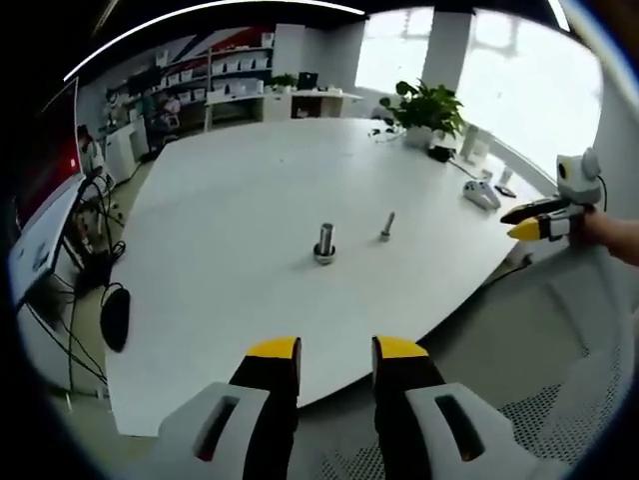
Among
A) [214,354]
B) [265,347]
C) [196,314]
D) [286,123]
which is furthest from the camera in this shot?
[286,123]

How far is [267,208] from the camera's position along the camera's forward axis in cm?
43.8

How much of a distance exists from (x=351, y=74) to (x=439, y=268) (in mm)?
4995

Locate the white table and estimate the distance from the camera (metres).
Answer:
[230,210], 0.423 metres

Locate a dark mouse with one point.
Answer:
[115, 315]

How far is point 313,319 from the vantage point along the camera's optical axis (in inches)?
10.91

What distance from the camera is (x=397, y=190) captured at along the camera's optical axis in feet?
1.83

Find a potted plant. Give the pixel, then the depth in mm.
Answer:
[431, 118], 771 mm

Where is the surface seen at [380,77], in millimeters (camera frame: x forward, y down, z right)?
(3178, -3314, 960)

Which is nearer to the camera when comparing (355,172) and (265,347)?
(265,347)

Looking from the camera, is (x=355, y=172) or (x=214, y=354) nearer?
(x=214, y=354)

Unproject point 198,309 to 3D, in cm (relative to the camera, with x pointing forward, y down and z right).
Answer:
(25.8, 9.6, -19.9)

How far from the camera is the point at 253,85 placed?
2.58 meters

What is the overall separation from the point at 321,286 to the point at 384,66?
14.931 ft

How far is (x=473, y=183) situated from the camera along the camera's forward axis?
1.972ft

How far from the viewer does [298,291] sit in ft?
1.00

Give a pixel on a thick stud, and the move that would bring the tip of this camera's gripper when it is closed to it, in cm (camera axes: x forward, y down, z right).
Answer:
(325, 243), offset (19.9, -5.2, -0.8)

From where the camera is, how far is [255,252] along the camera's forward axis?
348 mm

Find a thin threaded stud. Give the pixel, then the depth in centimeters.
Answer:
[386,229], 39.2 centimeters

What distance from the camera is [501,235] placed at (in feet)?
1.60

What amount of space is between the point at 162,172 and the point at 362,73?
15.188 feet

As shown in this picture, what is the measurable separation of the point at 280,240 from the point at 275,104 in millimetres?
3097
